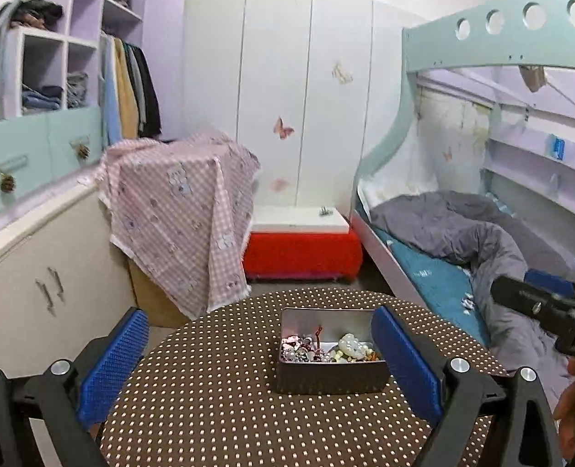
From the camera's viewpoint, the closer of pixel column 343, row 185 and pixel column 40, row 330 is pixel column 40, row 330.
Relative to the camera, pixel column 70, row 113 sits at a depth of 718 mm.
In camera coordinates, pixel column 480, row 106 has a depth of 1638 mm.
